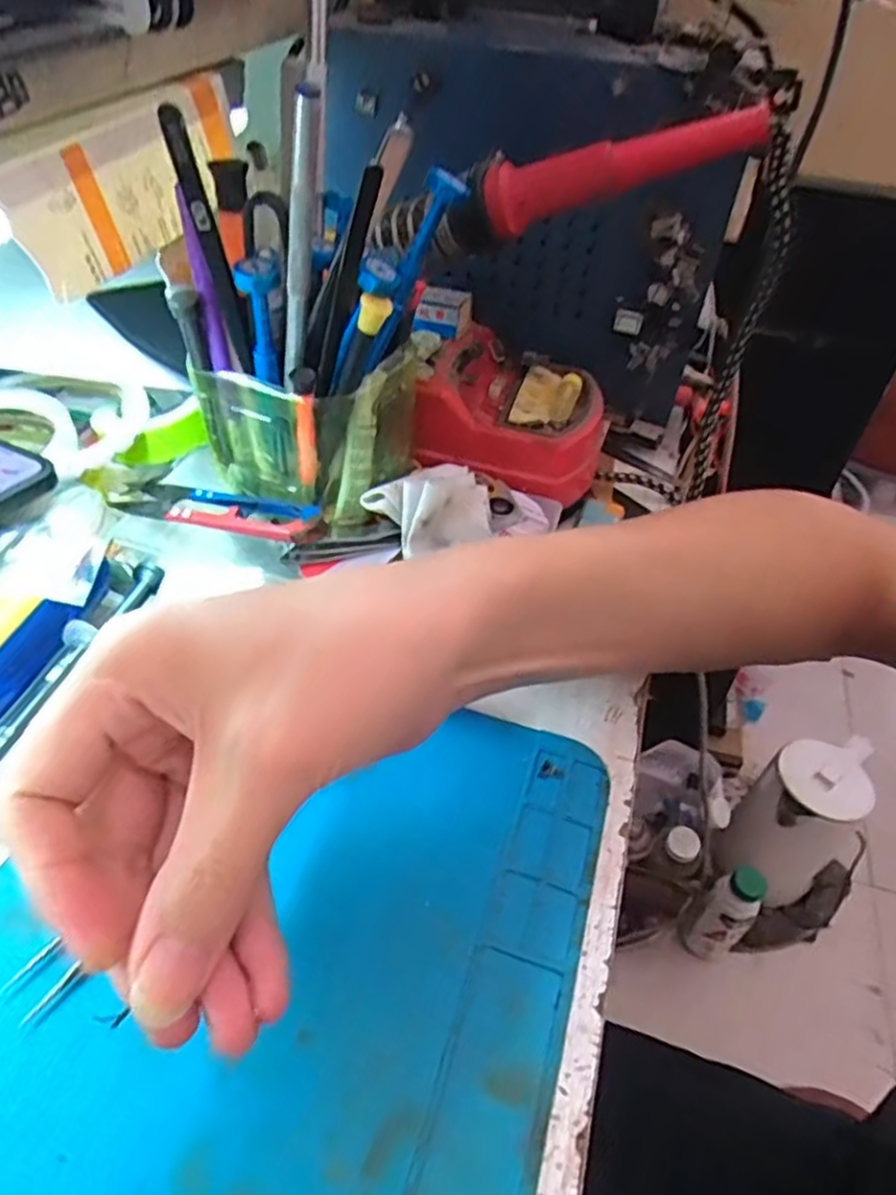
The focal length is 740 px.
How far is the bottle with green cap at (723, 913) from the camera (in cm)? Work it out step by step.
Edges: (686, 950), (761, 875)
True size ~ 14.1 cm
Apparent size = sqrt((761 - 686)**2 + (950 - 875)**2) = 106 px
Distance = focal length * true size / apparent size = 740 * 14.1 / 106 = 98.4 cm
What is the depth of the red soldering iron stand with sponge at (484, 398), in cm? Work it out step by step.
Edges: (417, 385), (604, 441)
True size ~ 10.9 cm
Apparent size = sqrt((604 - 417)**2 + (441 - 385)**2) = 195 px
Distance = focal length * true size / apparent size = 740 * 10.9 / 195 = 41.4 cm
